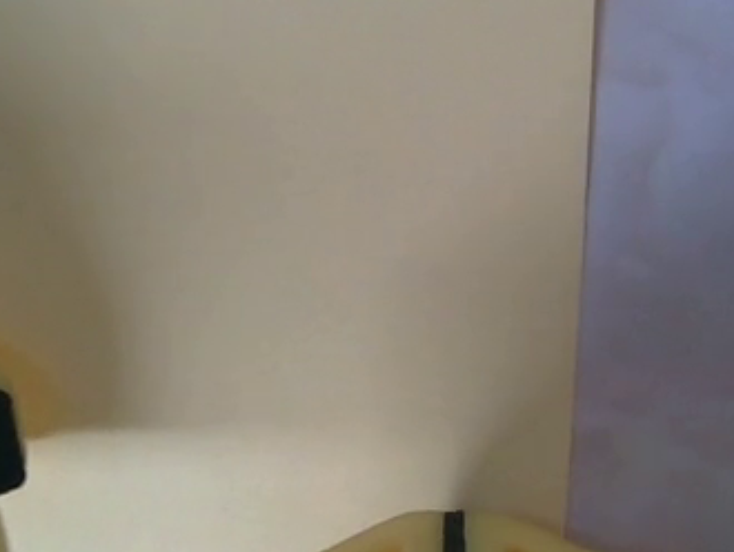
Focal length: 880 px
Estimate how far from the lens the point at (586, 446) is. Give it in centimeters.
about 8.5 centimeters
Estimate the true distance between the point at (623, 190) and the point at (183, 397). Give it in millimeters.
about 67 millimeters
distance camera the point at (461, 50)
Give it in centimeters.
about 8.6 centimeters
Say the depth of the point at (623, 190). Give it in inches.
about 3.1 inches
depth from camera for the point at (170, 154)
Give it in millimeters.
about 113 millimeters
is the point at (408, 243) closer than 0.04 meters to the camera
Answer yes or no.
no
